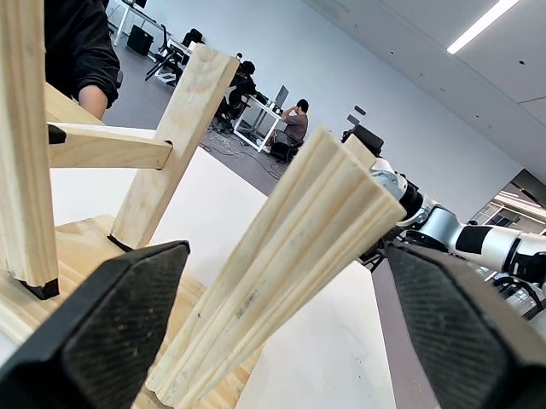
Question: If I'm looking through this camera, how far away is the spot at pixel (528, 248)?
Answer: 34.9 cm.

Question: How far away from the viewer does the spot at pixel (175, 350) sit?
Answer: 16.2 cm.

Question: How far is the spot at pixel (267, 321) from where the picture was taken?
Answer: 12.7 cm.

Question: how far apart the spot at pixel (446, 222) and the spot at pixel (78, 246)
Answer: 47.8 cm.

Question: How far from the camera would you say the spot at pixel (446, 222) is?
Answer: 40.1 cm.

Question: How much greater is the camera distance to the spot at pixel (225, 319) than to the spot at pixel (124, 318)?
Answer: 7.2 cm.

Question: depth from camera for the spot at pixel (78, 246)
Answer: 25.4 cm.

